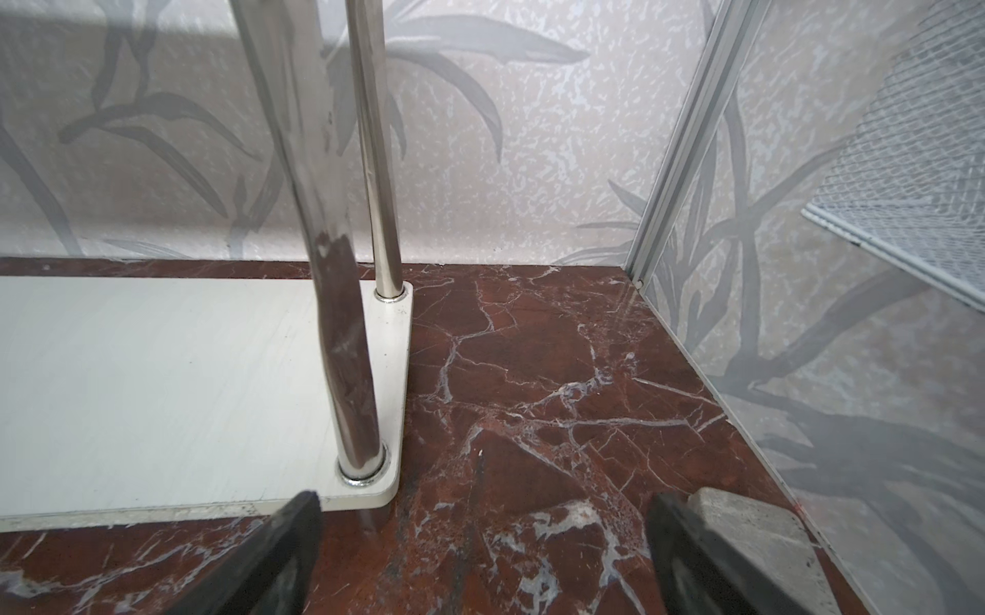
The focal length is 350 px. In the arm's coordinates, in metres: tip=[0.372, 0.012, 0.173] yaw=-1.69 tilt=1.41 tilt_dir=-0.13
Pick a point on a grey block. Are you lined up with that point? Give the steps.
Grey block: at (746, 527)
Where the gripper would land if lowered straight down: below the image
Error right in the image ≈ 0.184 m
Error up in the image ≈ 0.061 m
Image right, in the arm's axes = (cos(yaw), sin(yaw)) = (cos(-1.69), sin(-1.69)) = (-0.119, -0.993)
Image up, in the arm's axes = (-sin(yaw), cos(yaw)) = (0.993, -0.119)
Move = error right × image right + error up × image up = 0.184 × (-0.119, -0.993) + 0.061 × (0.993, -0.119) = (0.039, -0.190) m
New position = tip + move = (0.372, 0.012) + (0.039, -0.190) = (0.411, -0.178) m
Length of the move = √(0.039² + (-0.190)²) = 0.194 m
Lined up (within 0.02 m)? 0.194 ≥ 0.02, so no
